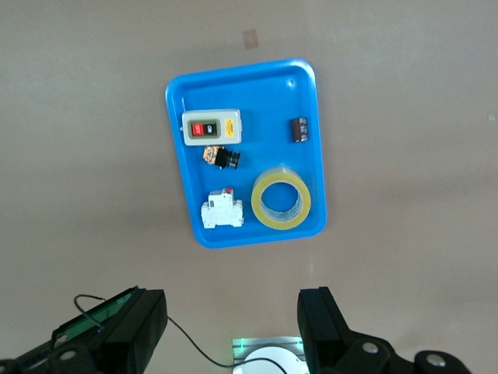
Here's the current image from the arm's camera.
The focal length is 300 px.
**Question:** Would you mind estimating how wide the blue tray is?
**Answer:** 0.27 m

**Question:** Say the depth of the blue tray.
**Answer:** 0.55 m

